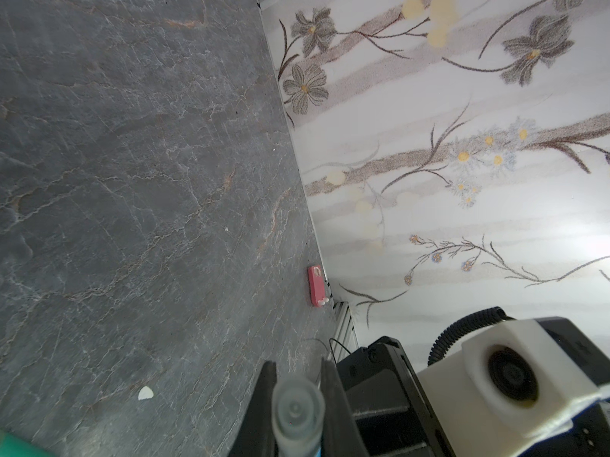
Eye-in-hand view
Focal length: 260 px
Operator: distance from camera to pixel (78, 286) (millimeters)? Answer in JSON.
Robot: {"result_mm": 162}
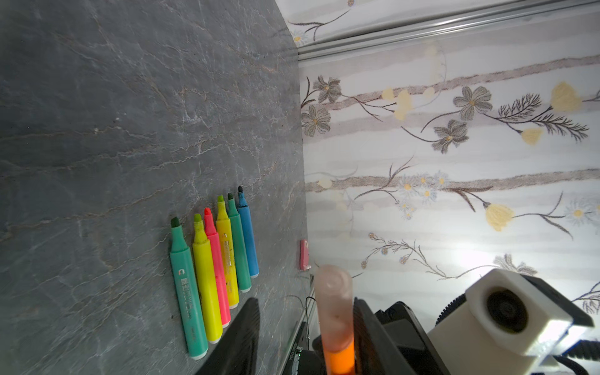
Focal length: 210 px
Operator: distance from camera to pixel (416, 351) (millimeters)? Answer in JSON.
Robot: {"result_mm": 136}
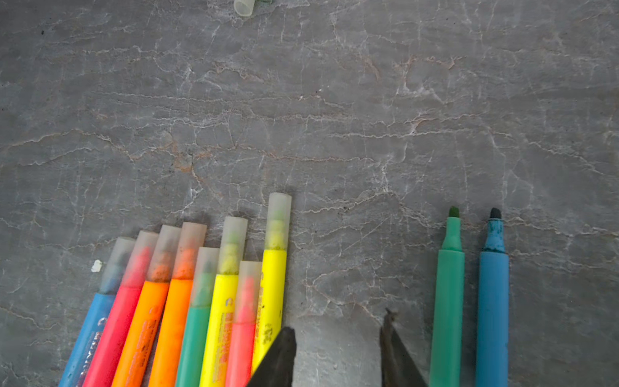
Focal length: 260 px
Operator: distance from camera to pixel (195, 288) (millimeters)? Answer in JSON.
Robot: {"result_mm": 175}
